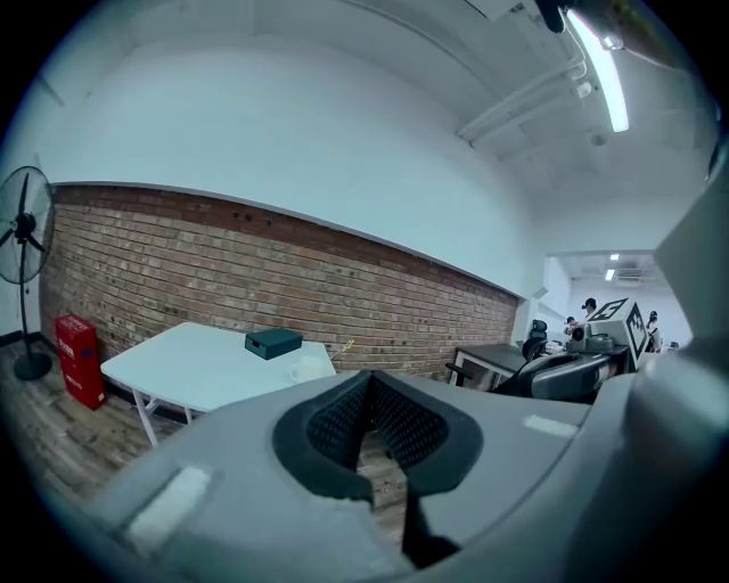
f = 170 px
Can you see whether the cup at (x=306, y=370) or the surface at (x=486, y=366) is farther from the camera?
surface at (x=486, y=366)
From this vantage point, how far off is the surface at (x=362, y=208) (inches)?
35.3
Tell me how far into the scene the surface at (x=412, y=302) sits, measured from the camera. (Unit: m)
1.234
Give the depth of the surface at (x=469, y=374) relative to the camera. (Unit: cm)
114.0
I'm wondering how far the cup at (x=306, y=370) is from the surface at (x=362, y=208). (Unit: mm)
825
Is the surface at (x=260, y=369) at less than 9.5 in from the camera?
no
